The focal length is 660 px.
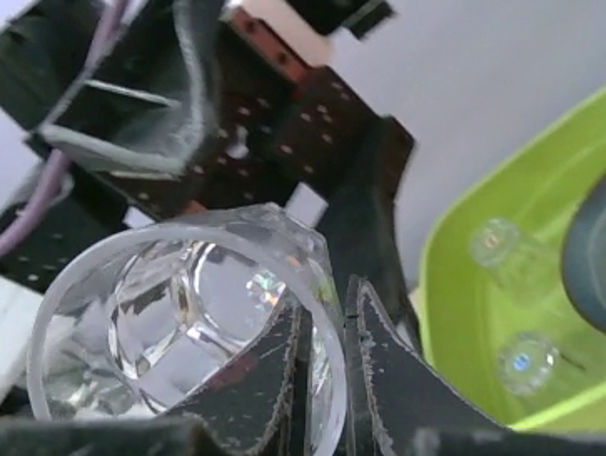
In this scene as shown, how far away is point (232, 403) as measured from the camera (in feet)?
0.272

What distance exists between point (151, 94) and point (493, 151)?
0.596 m

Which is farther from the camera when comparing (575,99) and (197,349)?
(575,99)

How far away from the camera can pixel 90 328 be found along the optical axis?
0.166 metres

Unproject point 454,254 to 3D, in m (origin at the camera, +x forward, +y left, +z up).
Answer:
(0.642, -0.151, -0.026)

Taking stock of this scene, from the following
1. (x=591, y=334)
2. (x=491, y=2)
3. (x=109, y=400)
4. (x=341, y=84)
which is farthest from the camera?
(x=491, y=2)

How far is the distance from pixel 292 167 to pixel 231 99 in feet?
0.129

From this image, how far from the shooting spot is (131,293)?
169 mm

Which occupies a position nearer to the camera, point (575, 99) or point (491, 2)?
point (491, 2)

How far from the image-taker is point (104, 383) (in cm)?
16.8

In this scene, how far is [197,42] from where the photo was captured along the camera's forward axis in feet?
0.703

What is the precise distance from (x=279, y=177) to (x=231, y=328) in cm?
12.6

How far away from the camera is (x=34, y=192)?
1.098 feet

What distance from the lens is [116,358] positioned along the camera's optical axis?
6.68 inches

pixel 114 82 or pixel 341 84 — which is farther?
pixel 341 84

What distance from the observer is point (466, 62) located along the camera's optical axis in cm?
69.2

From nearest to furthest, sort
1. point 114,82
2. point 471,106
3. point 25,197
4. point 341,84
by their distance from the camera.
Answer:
point 114,82 → point 341,84 → point 25,197 → point 471,106

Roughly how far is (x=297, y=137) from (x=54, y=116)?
10.1 cm

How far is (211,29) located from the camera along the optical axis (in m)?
0.227

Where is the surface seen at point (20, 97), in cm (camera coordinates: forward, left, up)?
(31.6, 13.3, 6.2)

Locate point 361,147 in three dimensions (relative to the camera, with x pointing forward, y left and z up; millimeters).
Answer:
(302, -27, 37)

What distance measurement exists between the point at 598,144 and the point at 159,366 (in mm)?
528

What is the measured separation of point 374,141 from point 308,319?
0.190m
